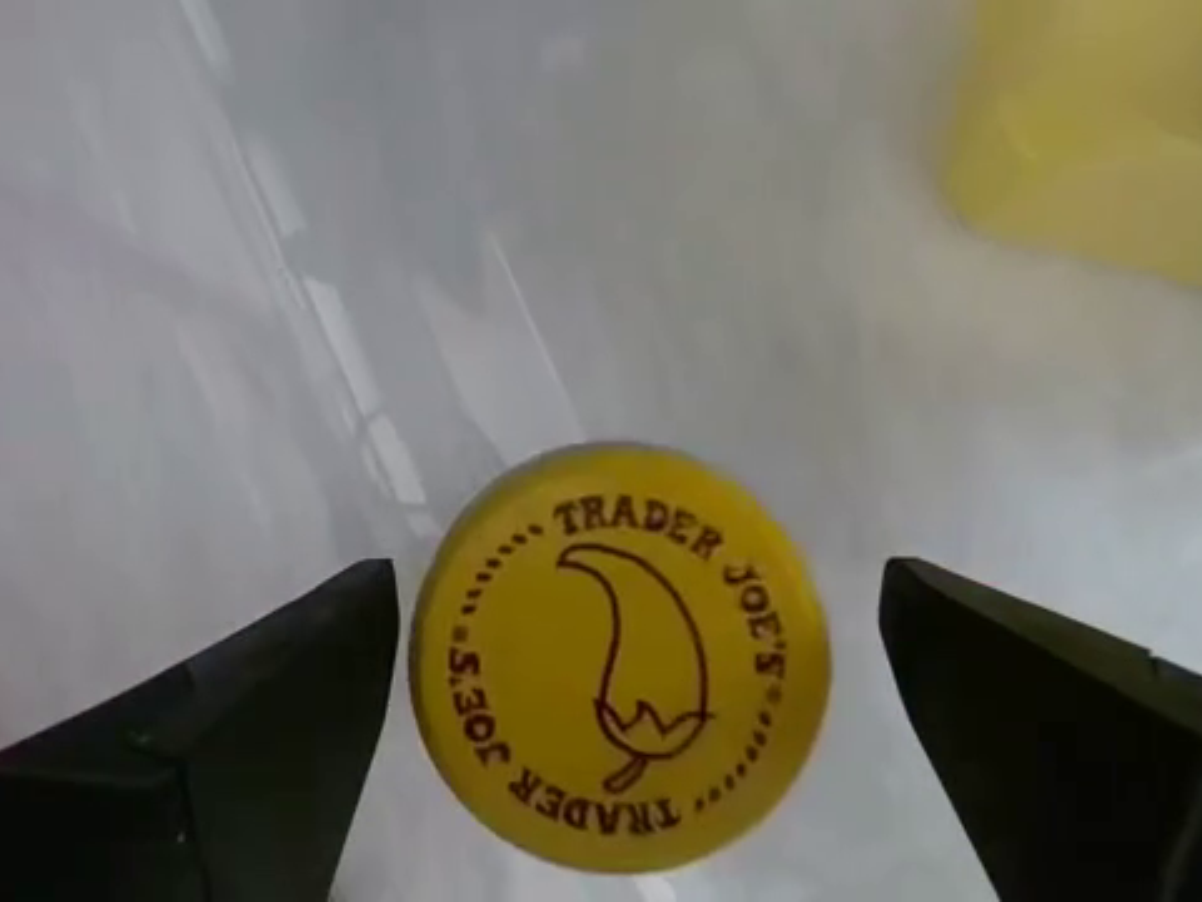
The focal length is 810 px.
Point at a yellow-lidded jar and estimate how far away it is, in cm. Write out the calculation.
Position in the image: (622, 657)
Edge pixels: (409, 658), (830, 658)
Size in the image = 830 - 409 = 421 px
Actual size ~ 4.4 cm
Depth = focal length * actual size / size in the image = 810 * 4.4 / 421 = 8.5 cm
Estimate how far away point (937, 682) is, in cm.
9.2
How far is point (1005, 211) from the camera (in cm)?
18.8
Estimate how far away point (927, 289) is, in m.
0.201
